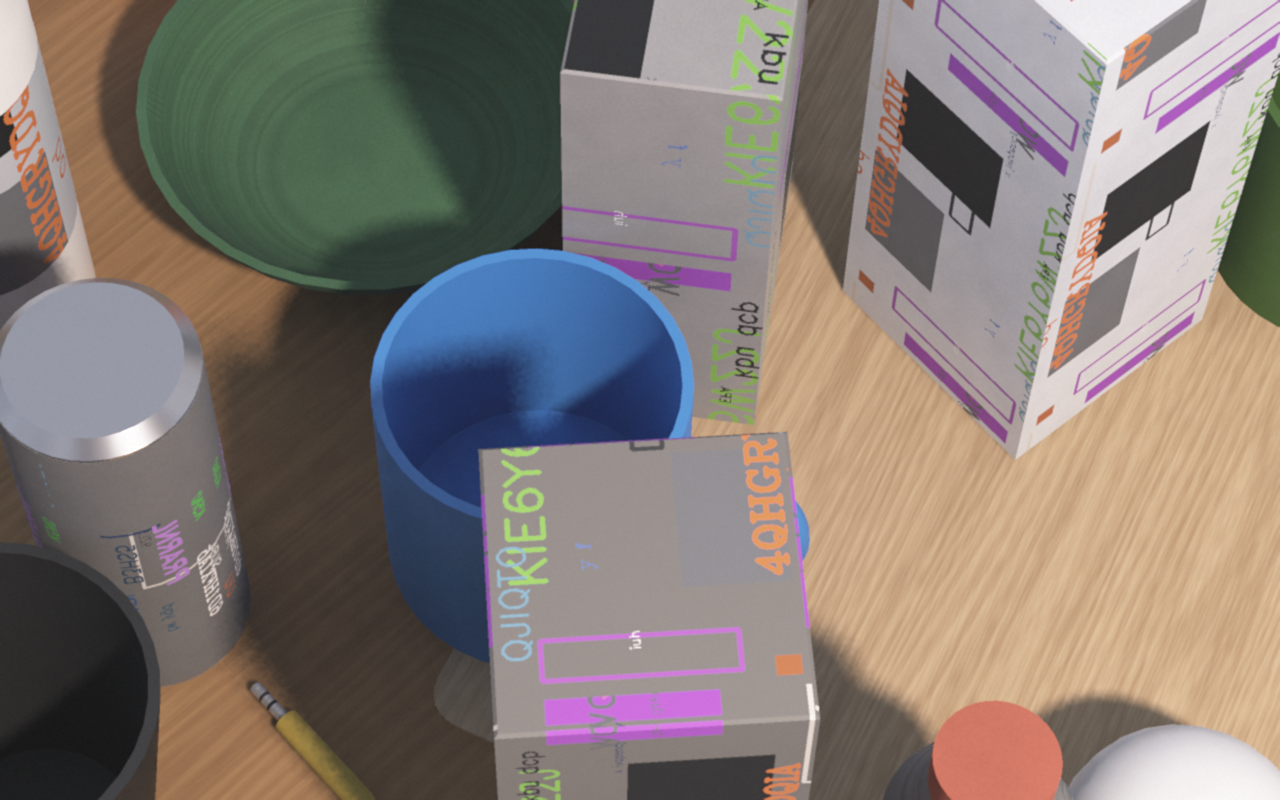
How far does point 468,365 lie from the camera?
878 millimetres

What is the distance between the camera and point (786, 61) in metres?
0.781

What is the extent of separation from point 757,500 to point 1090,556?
24.1 centimetres

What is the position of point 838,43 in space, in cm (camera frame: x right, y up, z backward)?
(6.3, 11.2, -98.5)

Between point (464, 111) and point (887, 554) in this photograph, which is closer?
point (887, 554)

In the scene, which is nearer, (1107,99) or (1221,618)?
(1107,99)

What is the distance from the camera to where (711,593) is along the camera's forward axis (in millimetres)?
663

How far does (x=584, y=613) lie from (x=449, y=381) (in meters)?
0.228

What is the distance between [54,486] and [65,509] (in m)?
0.011

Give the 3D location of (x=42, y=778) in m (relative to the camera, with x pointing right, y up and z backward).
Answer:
(-0.162, -0.103, -0.849)

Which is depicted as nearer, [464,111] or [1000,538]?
[1000,538]

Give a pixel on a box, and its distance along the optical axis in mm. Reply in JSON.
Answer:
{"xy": [687, 167], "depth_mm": 806}

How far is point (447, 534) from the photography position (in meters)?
0.815

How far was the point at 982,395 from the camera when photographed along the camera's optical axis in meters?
0.900

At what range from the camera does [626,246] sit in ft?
2.760

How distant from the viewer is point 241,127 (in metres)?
0.956

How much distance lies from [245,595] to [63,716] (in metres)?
0.061

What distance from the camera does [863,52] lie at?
3.225ft

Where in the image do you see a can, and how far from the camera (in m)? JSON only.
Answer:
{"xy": [127, 460], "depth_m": 0.758}
